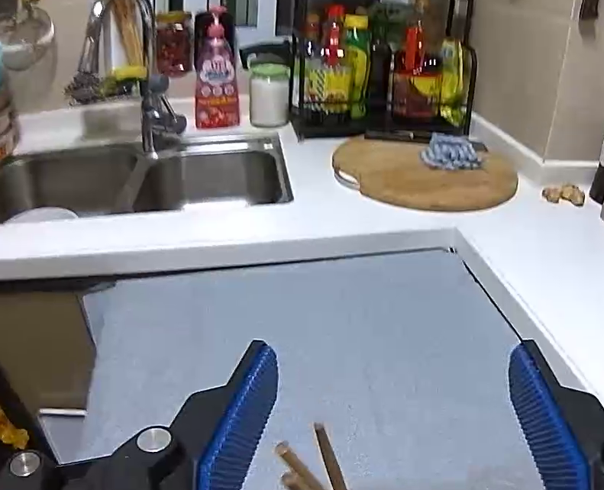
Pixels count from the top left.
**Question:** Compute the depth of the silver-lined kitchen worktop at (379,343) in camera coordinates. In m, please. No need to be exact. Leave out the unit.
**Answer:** 0.53

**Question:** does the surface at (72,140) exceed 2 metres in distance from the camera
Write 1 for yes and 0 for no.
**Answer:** 0

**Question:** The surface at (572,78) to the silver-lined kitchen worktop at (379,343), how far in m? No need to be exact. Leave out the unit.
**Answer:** 0.58

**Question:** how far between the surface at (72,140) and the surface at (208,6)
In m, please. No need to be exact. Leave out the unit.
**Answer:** 0.47

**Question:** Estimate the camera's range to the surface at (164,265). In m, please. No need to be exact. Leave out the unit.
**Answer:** 0.65

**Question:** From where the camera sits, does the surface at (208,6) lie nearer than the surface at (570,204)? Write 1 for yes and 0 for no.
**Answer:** 0

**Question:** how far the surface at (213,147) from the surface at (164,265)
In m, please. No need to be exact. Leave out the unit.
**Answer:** 0.44

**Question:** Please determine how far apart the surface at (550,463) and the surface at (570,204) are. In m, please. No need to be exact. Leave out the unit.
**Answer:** 0.80

